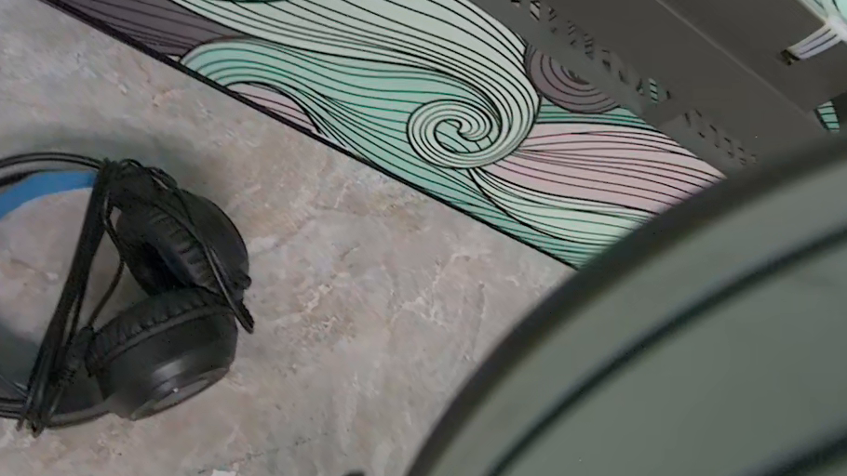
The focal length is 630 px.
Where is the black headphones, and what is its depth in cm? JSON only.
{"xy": [128, 368], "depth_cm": 39.3}
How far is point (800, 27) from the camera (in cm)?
44.7
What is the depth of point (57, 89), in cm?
53.1
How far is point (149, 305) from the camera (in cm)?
40.6
